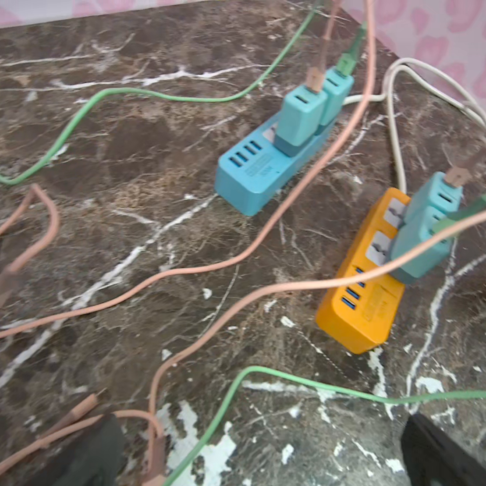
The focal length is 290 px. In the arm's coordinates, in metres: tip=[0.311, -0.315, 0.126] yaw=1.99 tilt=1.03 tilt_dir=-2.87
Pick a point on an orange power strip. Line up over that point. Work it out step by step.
Orange power strip: pixel (357, 311)
Spot straight below the gripper: (217, 438)
Offset right in the image: about 0.097 m
Offset up in the image: about 0.080 m
Image right, in the arm's axes = (cos(yaw), sin(yaw)) = (cos(1.99), sin(1.99)) = (-0.407, 0.913)
Image up, in the arm's axes = (-sin(yaw), cos(yaw)) = (-0.913, -0.407)
Move = offset right * image right + offset up * image up = 0.097 * (-0.407, 0.913) + 0.080 * (-0.913, -0.407) = (-0.113, 0.056) m
Goal = tip + move = (0.311, -0.315) + (-0.113, 0.056) = (0.198, -0.259) m
Distance to move = sqrt((-0.113)^2 + 0.056^2) = 0.126 m
Lined up before moving (within 0.02 m)? 0.126 >= 0.02, so no
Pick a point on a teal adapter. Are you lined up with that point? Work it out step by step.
Teal adapter: pixel (302, 110)
Spot straight below the gripper: (217, 438)
Offset right in the image: about 0.043 m
Offset up in the image: about 0.221 m
Image right, in the arm's axes = (cos(yaw), sin(yaw)) = (cos(1.99), sin(1.99)) = (-0.407, 0.913)
Image up, in the arm's axes = (-sin(yaw), cos(yaw)) = (-0.913, -0.407)
Move = offset right * image right + offset up * image up = 0.043 * (-0.407, 0.913) + 0.221 * (-0.913, -0.407) = (-0.219, -0.051) m
Goal = tip + move = (0.311, -0.315) + (-0.219, -0.051) = (0.092, -0.366) m
Distance to move = sqrt((-0.219)^2 + (-0.051)^2) = 0.225 m
Lined up (within 0.02 m)? 0.225 >= 0.02, so no
